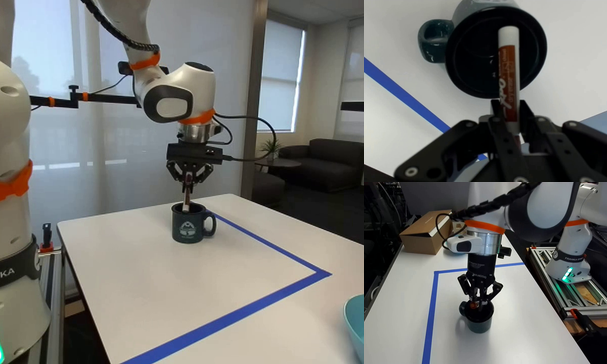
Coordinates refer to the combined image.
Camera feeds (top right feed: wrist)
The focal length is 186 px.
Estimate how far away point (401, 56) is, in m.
0.280
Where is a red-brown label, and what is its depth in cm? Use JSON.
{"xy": [509, 76], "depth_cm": 15.1}
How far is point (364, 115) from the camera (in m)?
0.359
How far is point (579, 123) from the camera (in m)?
0.123
